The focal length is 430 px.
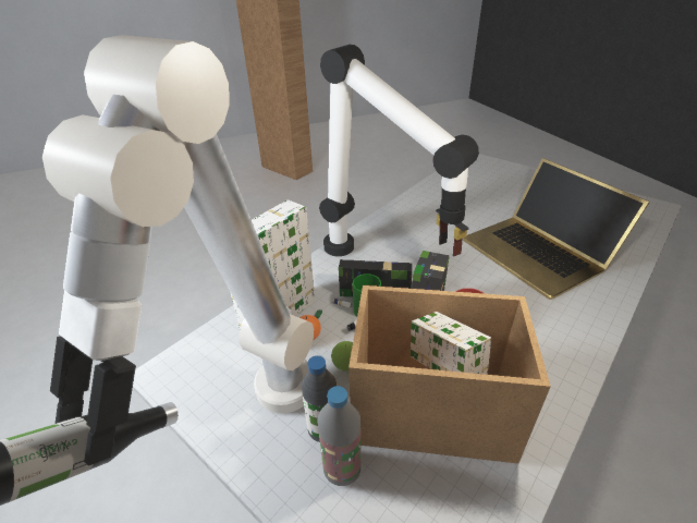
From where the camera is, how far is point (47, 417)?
157.6 centimetres

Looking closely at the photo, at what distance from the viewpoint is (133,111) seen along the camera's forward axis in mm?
410

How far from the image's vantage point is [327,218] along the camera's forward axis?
1.212 metres

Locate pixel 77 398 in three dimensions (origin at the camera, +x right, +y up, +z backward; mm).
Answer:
(-318, -161, -501)

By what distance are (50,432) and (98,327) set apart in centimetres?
13.3

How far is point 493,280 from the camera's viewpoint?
1166 mm

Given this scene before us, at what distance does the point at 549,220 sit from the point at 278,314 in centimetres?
96.3

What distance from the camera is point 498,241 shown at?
50.99 inches

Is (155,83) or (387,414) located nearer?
(155,83)

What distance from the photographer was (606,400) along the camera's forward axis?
1576 millimetres

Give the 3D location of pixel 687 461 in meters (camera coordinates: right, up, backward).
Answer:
(1.104, -0.650, -1.387)

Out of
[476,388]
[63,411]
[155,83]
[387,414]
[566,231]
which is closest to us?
[155,83]

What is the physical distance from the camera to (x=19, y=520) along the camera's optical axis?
4.246 ft

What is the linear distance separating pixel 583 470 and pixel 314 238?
66.21 inches

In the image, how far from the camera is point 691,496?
130.1cm

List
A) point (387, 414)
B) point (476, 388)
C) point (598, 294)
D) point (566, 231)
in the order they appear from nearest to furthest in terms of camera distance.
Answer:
point (476, 388)
point (387, 414)
point (598, 294)
point (566, 231)

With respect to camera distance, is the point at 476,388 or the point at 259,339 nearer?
the point at 476,388

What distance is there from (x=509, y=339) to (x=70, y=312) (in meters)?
0.726

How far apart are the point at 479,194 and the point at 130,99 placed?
1.345 meters

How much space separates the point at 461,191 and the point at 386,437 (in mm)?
530

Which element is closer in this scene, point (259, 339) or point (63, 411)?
point (63, 411)

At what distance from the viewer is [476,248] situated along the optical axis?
1.279 meters

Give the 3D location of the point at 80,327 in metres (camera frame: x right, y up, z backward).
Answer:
(-0.278, -0.068, -0.441)
